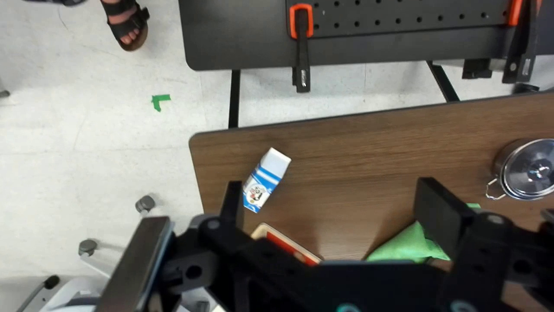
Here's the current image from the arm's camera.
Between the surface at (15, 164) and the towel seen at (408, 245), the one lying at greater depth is the surface at (15, 164).
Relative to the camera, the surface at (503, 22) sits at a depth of 43 cm.
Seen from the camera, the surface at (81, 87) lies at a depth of 140 cm.
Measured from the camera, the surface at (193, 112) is 141 cm away.
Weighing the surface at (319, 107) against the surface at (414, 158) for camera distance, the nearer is the surface at (414, 158).
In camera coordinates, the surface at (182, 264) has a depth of 10 cm.
